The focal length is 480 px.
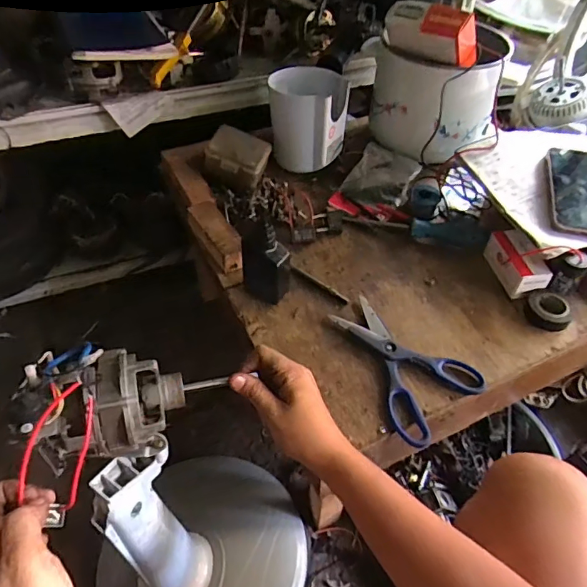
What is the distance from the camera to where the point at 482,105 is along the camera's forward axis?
0.766 m

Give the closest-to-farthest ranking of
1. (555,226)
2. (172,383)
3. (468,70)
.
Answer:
(172,383) < (555,226) < (468,70)

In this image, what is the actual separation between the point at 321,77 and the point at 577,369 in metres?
0.608

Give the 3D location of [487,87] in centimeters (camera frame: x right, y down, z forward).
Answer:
(29.7, -31.7, 73.1)

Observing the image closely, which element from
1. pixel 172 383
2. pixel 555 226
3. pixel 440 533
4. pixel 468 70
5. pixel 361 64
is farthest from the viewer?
pixel 361 64

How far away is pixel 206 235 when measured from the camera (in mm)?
678

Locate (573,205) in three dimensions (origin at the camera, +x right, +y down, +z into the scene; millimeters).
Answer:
(378, -118, 643)

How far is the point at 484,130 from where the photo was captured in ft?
2.700

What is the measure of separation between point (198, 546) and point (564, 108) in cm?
98.8

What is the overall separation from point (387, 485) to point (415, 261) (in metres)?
0.385

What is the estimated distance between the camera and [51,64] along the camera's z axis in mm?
778

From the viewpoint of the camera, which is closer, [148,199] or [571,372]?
[571,372]

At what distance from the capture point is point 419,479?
736mm

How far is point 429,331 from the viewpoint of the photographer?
0.606m

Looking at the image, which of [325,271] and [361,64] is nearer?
[325,271]

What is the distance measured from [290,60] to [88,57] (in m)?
0.417

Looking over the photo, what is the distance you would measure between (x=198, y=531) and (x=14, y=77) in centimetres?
75.7

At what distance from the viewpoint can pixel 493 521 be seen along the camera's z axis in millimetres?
437

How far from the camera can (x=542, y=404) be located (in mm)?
879

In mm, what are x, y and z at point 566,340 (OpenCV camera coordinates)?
(344, 59, 600)

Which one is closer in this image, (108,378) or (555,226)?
(108,378)

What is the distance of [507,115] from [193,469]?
1.020 metres

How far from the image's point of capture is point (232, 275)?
0.661 metres
